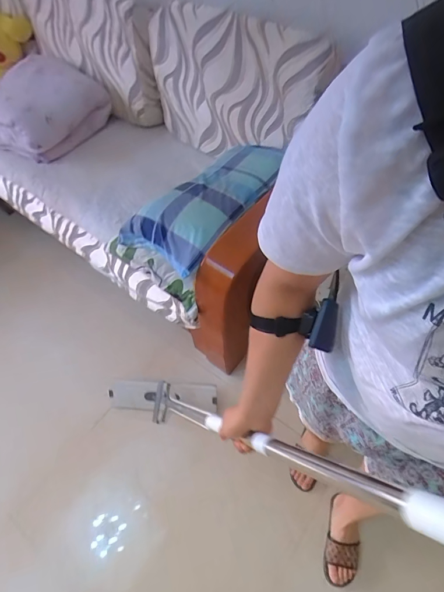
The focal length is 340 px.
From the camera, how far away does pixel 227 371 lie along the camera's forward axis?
4.454 ft

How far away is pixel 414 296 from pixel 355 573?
1171 mm

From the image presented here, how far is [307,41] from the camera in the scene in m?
1.249

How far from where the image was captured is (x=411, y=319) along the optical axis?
26.0 cm

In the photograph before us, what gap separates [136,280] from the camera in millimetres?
1303

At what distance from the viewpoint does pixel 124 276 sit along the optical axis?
1402mm

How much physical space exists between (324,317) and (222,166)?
93.7cm

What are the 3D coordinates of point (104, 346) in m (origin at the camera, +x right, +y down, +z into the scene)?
(-0.634, 0.271, 1.813)

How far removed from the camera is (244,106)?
1376 mm

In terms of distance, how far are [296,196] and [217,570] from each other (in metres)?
1.312

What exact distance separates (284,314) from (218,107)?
4.185 ft

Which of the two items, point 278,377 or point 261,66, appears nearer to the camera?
point 278,377

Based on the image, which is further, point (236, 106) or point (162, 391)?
point (236, 106)

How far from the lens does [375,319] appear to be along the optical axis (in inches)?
11.24

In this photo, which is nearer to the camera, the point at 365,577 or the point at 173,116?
the point at 365,577

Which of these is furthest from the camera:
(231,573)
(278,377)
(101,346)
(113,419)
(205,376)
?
(101,346)

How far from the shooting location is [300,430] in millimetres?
1282

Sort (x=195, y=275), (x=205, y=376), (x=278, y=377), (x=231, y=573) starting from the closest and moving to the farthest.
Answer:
(x=278, y=377) < (x=195, y=275) < (x=231, y=573) < (x=205, y=376)

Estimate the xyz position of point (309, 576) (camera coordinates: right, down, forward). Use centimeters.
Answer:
(28.8, 92.1, 110.9)

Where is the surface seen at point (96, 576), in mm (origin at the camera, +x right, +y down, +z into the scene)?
(-549, 1228, 1478)

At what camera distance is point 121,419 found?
1.358 metres

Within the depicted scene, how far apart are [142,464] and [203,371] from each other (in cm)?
47.4

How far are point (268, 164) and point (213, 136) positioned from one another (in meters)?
0.494
